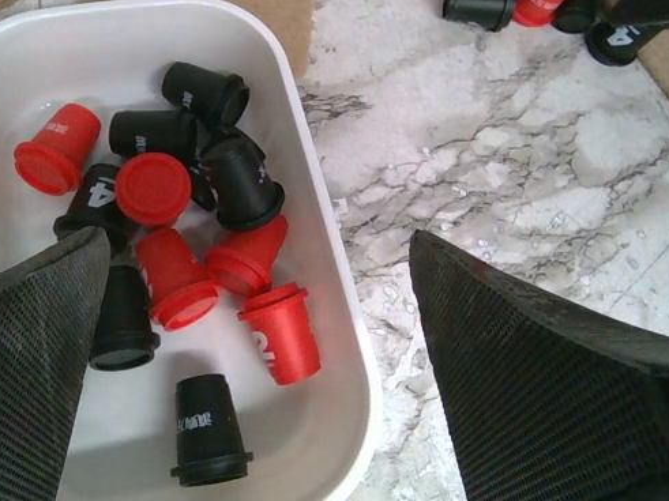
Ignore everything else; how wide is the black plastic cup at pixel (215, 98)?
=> roughly 27mm
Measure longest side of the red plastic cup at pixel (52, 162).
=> roughly 48mm
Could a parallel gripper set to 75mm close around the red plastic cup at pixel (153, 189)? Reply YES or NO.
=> YES
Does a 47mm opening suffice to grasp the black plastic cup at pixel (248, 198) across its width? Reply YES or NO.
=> YES
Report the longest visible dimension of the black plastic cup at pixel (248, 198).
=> roughly 46mm
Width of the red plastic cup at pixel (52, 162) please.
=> roughly 30mm
